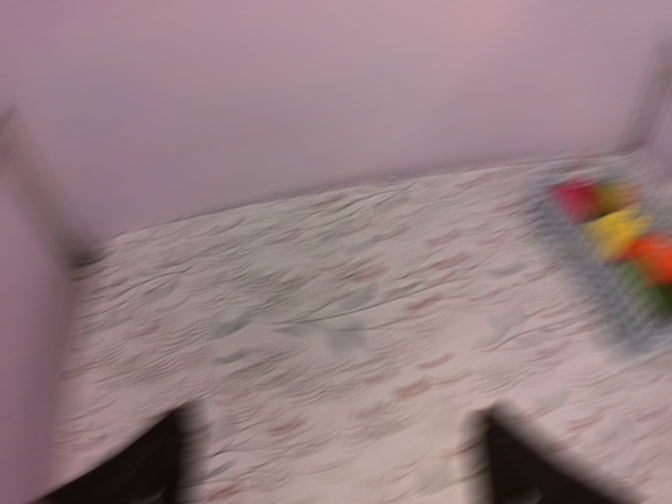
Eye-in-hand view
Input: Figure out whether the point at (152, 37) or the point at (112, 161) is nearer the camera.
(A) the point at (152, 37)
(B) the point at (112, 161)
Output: A
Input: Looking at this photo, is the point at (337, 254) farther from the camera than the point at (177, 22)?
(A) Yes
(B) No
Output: A
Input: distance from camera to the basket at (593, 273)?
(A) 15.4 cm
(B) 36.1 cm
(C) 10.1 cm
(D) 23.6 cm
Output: B
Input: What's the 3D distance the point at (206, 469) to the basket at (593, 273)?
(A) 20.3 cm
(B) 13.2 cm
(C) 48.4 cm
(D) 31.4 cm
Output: C
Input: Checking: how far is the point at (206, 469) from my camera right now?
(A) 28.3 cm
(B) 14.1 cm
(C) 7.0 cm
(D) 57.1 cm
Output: A
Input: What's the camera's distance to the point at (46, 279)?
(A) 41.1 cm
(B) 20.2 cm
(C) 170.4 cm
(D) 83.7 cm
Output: A
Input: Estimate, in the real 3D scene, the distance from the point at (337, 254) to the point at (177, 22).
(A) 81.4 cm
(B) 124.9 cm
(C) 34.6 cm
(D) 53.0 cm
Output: C
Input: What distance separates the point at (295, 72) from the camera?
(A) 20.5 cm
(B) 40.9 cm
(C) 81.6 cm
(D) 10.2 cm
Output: B
